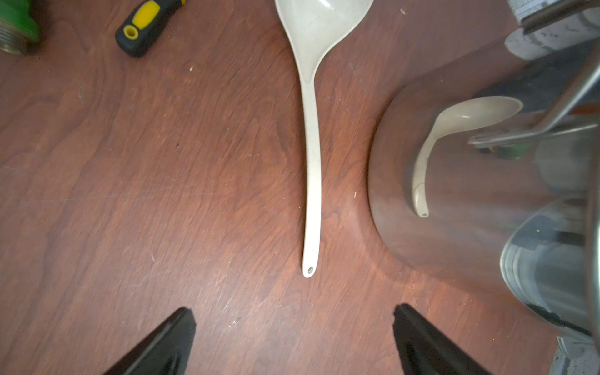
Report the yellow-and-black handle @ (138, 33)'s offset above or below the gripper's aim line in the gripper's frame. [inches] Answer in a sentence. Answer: For the arm to point straight at the yellow-and-black handle @ (138, 33), its up/down shift in the gripper's frame is 4.5 in up.
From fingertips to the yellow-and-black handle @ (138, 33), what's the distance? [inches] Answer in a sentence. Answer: The yellow-and-black handle @ (138, 33) sits 7.8 in from the gripper's fingertips.
